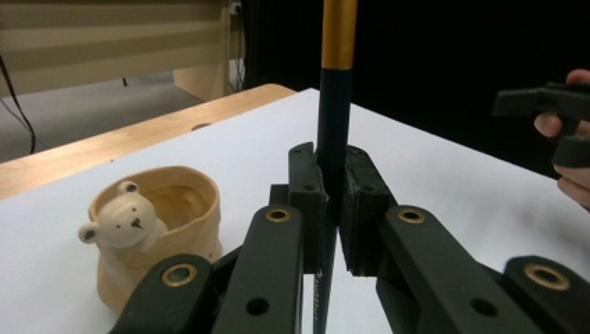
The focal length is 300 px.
Q1. Tell me which of the point at <201, 252> and the point at <185, 269> is more distant from the lens.
A1. the point at <201, 252>

Q2. When you look at this photo, can you tell me which of the two, the point at <185, 117> or the point at <145, 22>, is positioned farther away from the camera that took it?
A2. the point at <145, 22>

Q3. What's nearer the camera in this picture, the point at <174, 28> or the point at <24, 60>?
A3. the point at <24, 60>

Q4. What is the distance between the camera and the point at <156, 22>?
A4. 143.5 cm

Q5. How far from the point at <185, 269> is the point at <174, 28>?
A5. 172.2 cm

Q6. what's the real distance the point at <145, 22> to the point at <156, 22>
A6. 5.5 cm

